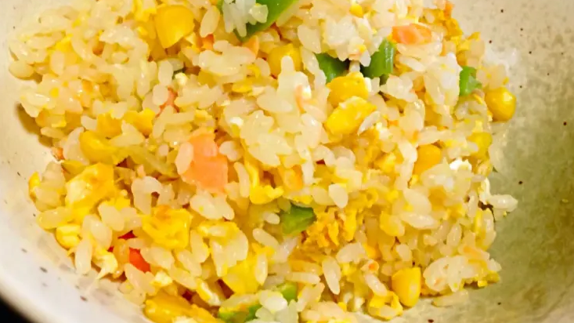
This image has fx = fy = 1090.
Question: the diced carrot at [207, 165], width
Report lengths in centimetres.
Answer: 1.1 cm

